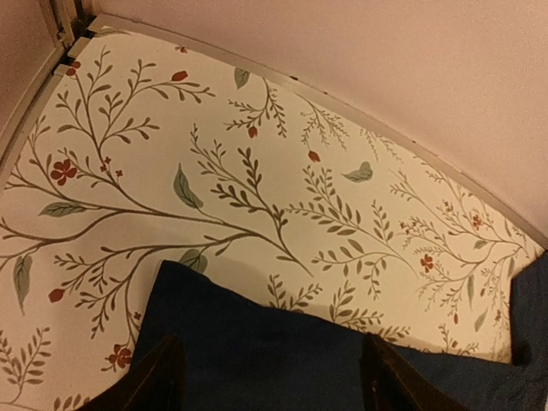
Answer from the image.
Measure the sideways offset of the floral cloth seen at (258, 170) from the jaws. left 0.9 centimetres
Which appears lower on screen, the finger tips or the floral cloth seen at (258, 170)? the finger tips
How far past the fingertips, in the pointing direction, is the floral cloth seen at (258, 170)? 10.4 centimetres
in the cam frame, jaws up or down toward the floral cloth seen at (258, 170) up
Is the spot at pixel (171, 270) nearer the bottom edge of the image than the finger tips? no
